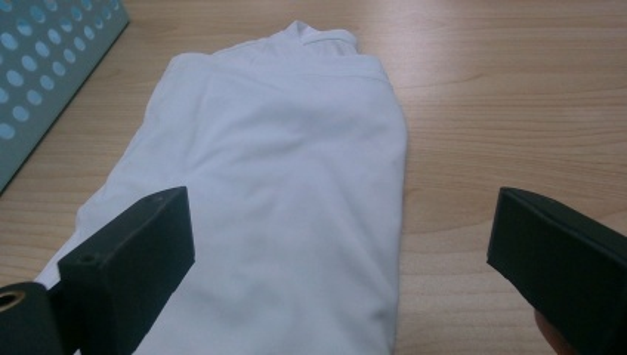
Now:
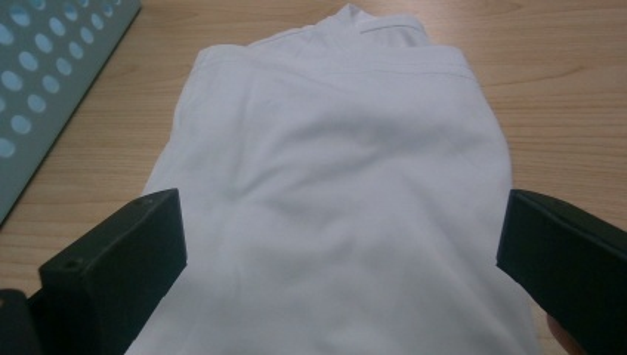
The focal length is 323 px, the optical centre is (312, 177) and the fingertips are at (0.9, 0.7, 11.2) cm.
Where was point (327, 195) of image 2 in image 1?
[257, 170]
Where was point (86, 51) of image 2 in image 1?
[78, 56]
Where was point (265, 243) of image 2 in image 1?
[204, 206]
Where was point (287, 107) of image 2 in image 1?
[235, 102]
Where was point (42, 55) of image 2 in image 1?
[40, 59]
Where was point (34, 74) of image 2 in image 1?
[33, 74]
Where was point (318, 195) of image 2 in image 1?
[250, 171]
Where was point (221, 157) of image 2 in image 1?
[177, 140]
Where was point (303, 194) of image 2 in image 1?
[238, 169]
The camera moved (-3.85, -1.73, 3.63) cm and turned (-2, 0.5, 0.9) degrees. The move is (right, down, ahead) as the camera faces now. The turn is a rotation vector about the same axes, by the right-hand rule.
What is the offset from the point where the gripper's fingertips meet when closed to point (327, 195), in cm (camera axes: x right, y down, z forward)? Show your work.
Match in image 1: (257, 170)
Lens distortion: small
Without the rotation = (257, 170) rotated by (2, -0.5, -0.9) degrees = (254, 160)
Disparity in x = 254 - 327 = -73 px
Pixels from centre = 254 - 312 = -58 px
Depth = (focal length * move right - pixels from centre * move ahead) / disparity = (323 * (-3.85) - (-58) * 3.63) / (-73) = (-1243.55 - (-210.54)) / (-73) = -1033.01 / (-73) = 14.2 cm
Right of the camera = (x - centre x) * depth / focal length = (327 - 312) * 14.2 / 323 = 0.7 cm
Down from the camera = (y - centre y) * depth / focal length = (195 - 177) * 14.2 / 323 = 0.8 cm
From the fingertips = (right, down, depth) - fingertips = (0.7, 0.8, 14.2) - (0.9, 0.7, 11.2) = (-0.2, 0.1, 3.0) cm
If I closed now, would that point be between the fingertips? no
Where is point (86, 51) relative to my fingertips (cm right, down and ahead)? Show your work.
Match in image 1: (78, 56)
Lens distortion: small
Without the rotation = (78, 56) rotated by (2, -0.5, -0.9) degrees = (68, 46)
Disparity in x = 68 - 86 = -18 px
Pixels from centre = 68 - 312 = -244 px
Depth = (focal length * move right - pixels from centre * move ahead) / disparity = (323 * (-3.85) - (-244) * 3.63) / (-18) = (-1243.55 - (-885.72)) / (-18) = -357.83 / (-18) = 19.9 cm
Right of the camera ≈ -14.1 cm
Down from the camera ≈ -7.9 cm
From the fingertips = (right, down, depth) - fingertips = (-14.1, -7.9, 19.9) - (0.9, 0.7, 11.2) = (-15.0, -8.6, 8.7) cm
If I closed now, would that point be between the fingertips? no
